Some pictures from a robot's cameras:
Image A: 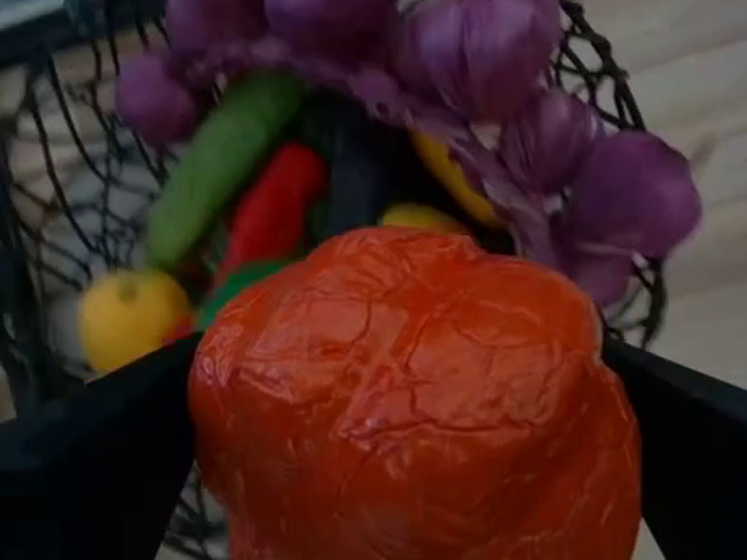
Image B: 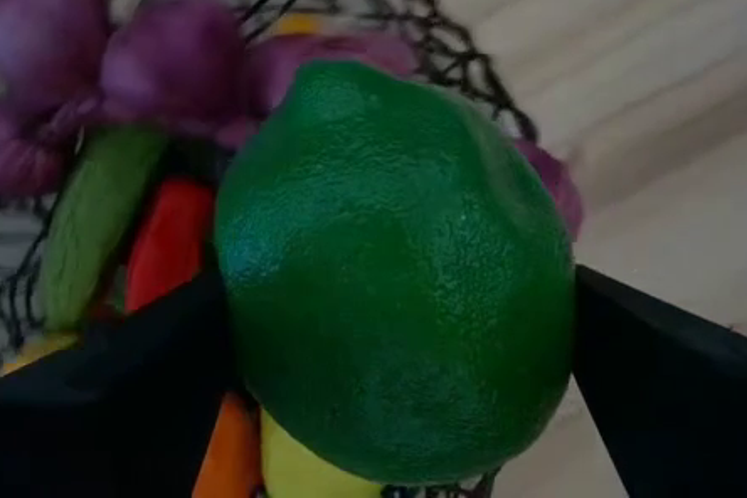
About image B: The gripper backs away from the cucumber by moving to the right.
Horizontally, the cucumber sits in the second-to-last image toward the left.
